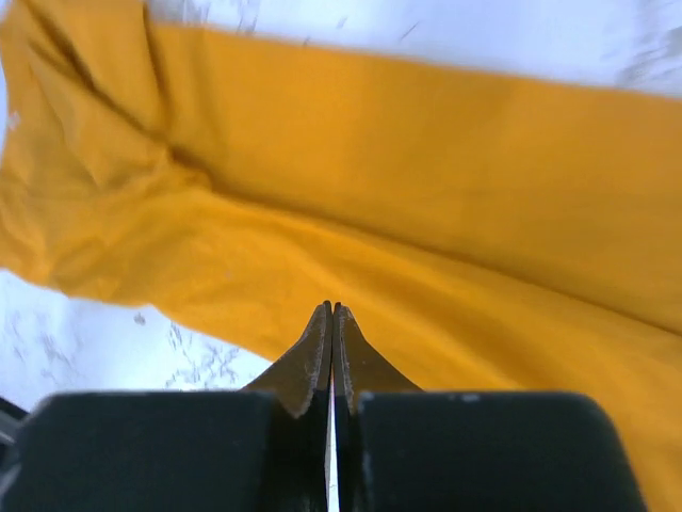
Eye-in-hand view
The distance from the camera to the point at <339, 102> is 24.2 cm.
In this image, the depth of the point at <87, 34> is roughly 25.8 cm.
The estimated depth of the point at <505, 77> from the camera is 21.2 cm.
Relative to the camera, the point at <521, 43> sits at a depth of 20.8 cm.
